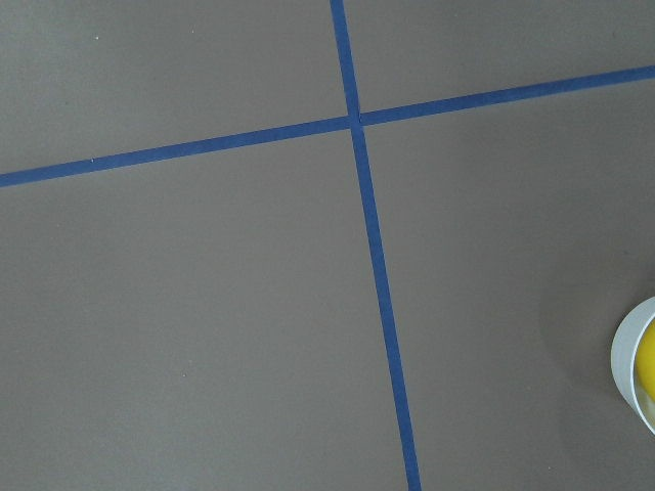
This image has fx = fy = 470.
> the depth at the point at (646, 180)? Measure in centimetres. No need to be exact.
37 centimetres.
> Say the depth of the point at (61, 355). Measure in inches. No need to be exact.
15 inches.
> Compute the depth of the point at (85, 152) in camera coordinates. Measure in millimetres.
367 millimetres.
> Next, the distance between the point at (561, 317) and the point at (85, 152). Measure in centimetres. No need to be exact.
39 centimetres.
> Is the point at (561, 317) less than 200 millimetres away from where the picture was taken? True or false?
False.
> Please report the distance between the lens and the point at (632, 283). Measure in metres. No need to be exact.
0.37 metres.
